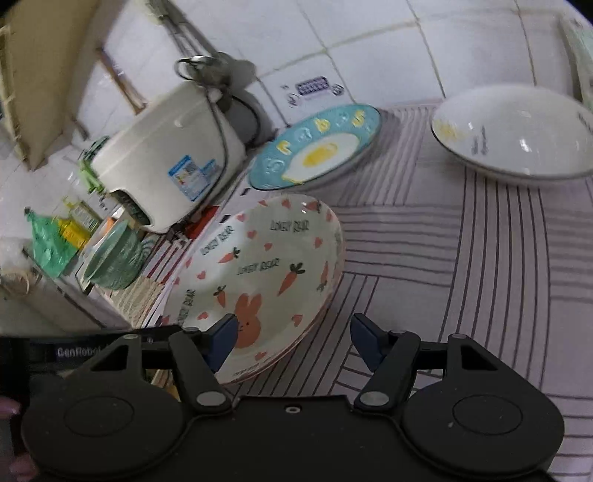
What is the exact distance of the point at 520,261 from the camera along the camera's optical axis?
0.14 m

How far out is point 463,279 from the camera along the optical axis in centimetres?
16.1

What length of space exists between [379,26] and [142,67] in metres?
0.56

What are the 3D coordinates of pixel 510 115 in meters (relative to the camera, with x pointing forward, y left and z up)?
(0.214, -0.252, 0.163)

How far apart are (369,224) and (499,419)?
0.21 m

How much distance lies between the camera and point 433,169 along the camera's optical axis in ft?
0.78

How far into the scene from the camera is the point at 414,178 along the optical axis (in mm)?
245

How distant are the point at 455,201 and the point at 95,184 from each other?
3.749 ft

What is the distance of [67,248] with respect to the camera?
3.901 feet

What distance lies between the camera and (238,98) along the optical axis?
48.4cm

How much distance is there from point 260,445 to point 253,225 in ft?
0.89

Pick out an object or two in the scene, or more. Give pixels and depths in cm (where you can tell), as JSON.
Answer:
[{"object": "bunny plate", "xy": [259, 274], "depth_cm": 26.4}, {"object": "white bowl", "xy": [519, 136]}]

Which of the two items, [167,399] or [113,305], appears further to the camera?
[113,305]

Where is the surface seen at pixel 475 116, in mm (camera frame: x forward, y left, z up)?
(232, -205, 157)

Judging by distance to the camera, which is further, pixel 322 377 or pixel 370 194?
pixel 370 194

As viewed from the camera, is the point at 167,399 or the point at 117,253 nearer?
the point at 167,399

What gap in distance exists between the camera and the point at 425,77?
30.1cm

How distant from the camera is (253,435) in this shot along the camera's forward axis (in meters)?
0.05
